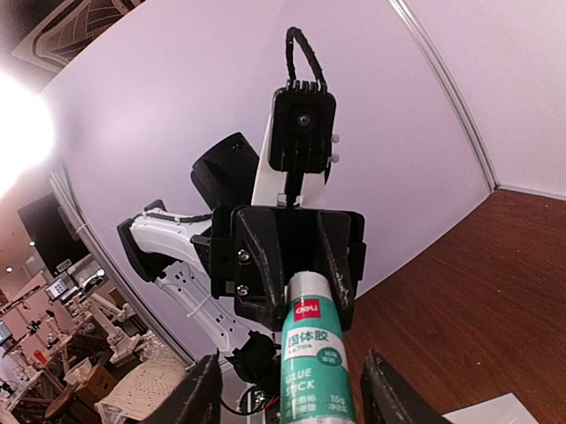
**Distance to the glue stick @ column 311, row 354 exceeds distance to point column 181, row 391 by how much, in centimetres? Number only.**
2.1

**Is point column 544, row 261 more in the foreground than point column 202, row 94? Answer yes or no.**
yes

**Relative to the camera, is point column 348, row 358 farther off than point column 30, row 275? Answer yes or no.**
no

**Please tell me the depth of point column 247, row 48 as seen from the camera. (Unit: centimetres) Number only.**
63.1

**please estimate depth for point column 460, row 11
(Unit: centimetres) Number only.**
49.6

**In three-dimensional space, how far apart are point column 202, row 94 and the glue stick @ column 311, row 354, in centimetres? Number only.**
66.7

